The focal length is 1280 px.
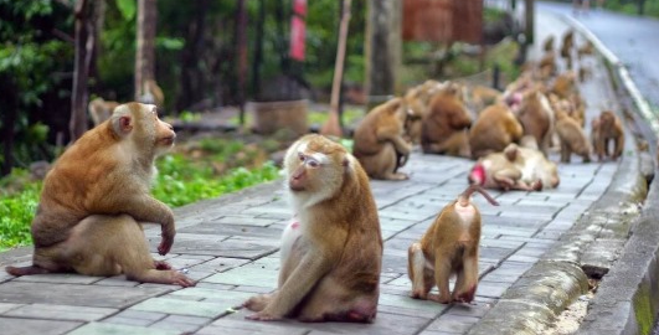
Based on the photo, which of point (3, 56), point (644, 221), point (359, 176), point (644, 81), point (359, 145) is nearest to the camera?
point (359, 176)

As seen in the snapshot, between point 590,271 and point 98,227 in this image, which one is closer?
point 98,227

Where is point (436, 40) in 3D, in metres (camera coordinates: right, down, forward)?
(1.85, -2.20, 22.07)

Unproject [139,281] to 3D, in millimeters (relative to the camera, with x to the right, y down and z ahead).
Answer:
(-1040, 622, 6974)

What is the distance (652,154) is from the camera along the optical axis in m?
16.1

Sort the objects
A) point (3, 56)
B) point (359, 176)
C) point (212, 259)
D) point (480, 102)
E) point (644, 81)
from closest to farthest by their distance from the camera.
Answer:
point (359, 176) → point (212, 259) → point (3, 56) → point (480, 102) → point (644, 81)

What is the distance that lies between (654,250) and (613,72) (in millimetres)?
20696

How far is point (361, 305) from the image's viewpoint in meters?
6.16

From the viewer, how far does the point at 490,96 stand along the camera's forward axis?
2126 centimetres

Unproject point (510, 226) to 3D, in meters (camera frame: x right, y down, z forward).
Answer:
(1.43, 0.47, 10.10)

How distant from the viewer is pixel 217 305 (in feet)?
21.2

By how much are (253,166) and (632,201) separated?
5378 millimetres

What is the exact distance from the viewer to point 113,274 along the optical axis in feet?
23.3

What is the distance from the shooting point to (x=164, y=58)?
74.5ft

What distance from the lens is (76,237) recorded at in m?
6.99

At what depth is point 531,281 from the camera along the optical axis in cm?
757

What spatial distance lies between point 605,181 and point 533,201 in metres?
1.91

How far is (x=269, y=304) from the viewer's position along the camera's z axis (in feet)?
20.1

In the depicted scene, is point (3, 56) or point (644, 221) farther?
point (3, 56)

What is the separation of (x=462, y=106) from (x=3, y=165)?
5.84 metres

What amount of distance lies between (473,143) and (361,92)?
11730 mm

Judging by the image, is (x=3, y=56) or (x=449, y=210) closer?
(x=449, y=210)

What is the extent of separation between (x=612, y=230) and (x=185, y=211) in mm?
3374
